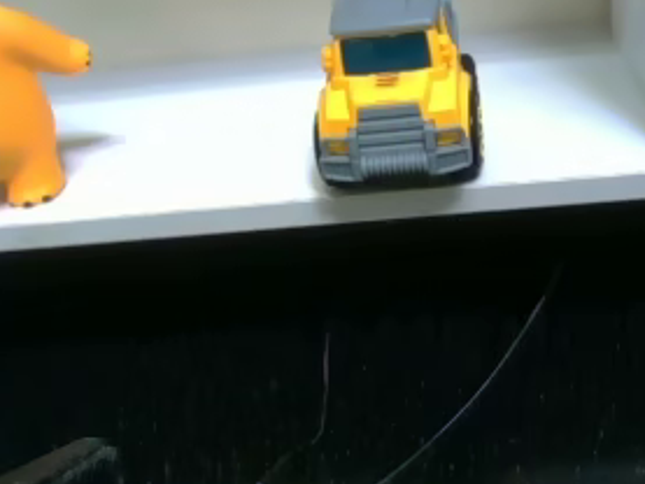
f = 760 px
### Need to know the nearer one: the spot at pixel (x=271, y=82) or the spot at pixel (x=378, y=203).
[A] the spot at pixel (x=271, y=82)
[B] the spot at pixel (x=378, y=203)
[B]

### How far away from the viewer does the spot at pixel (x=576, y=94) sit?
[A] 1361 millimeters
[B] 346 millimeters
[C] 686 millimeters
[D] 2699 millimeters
[B]

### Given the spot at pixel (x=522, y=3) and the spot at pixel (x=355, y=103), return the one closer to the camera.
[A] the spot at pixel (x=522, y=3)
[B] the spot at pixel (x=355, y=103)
[B]

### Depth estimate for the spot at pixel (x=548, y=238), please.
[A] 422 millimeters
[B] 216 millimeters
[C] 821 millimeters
[A]

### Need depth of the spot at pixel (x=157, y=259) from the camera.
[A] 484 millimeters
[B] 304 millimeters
[A]

